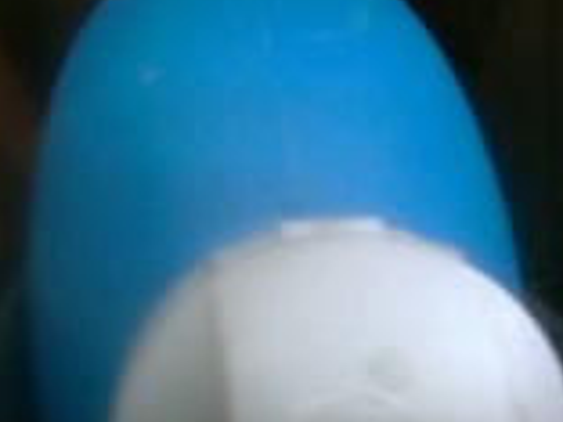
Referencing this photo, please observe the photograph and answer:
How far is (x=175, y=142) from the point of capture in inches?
2.78

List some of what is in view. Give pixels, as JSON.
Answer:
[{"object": "blue bottle", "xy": [265, 189]}]

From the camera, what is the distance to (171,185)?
6.9 centimetres

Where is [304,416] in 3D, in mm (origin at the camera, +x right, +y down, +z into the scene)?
(1, 13, 50)

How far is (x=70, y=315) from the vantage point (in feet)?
0.23

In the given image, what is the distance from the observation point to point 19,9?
0.19 meters

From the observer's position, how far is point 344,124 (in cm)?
7.1

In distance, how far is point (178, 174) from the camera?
6.9 cm

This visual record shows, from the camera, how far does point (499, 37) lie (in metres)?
0.13

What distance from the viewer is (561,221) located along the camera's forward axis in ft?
0.34
